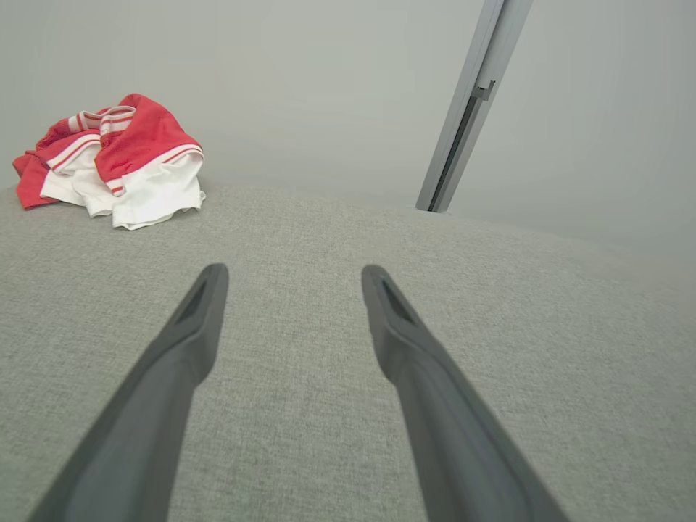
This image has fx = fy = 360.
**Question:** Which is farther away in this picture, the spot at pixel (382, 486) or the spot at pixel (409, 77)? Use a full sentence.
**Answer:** Of the spot at pixel (382, 486) and the spot at pixel (409, 77), the camera is farther from the spot at pixel (409, 77).

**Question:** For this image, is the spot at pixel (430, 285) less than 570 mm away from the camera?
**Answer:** Yes.

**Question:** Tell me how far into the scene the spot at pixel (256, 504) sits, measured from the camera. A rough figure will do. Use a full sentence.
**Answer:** The spot at pixel (256, 504) has a depth from the camera of 155 mm.

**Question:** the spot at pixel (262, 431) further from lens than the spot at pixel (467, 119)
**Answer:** No.

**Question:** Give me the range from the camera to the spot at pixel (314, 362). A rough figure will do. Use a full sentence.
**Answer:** From where the picture was taken, the spot at pixel (314, 362) is about 219 mm away.

